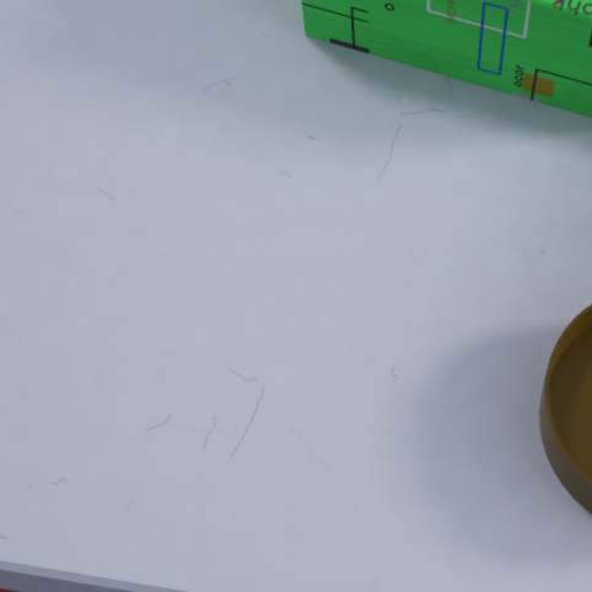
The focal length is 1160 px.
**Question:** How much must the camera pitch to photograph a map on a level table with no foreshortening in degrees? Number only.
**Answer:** 29

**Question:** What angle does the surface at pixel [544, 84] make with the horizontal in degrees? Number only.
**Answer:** 90

